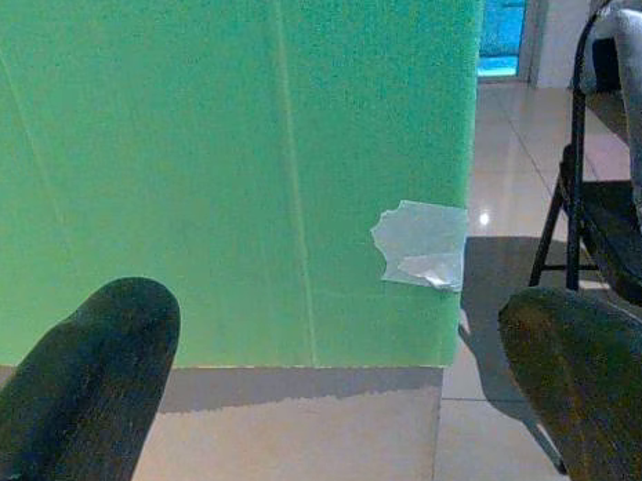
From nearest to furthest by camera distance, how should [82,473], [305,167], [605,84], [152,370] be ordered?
[82,473] → [152,370] → [305,167] → [605,84]

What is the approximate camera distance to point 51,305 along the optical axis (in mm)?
269

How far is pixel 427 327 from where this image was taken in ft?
0.874

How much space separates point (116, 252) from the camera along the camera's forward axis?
0.249m

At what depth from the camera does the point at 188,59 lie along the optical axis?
0.202 meters

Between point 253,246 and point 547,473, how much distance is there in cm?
85.7

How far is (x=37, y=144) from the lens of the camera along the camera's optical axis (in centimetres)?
22.3

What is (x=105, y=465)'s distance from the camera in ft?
0.230

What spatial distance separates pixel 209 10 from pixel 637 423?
17.8 cm

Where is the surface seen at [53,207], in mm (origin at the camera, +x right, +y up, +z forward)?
(-115, 14, 239)

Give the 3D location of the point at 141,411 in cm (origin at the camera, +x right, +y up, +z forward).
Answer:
(-2.7, -2.6, 8.4)

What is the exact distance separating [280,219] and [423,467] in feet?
0.626

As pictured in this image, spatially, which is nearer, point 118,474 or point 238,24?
point 118,474

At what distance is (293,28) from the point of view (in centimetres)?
19.5

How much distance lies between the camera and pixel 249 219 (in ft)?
0.777

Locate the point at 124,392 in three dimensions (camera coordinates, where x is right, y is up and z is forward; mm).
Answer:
(-27, -21, 76)

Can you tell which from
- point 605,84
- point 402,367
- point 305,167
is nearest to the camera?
point 305,167

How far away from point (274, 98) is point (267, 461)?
9.06 inches

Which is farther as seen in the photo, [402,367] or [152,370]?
[402,367]

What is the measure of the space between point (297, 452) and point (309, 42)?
0.786 ft

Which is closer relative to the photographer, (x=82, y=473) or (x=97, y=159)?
(x=82, y=473)

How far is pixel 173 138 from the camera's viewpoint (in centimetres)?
21.9

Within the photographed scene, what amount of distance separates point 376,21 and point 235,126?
0.063 meters
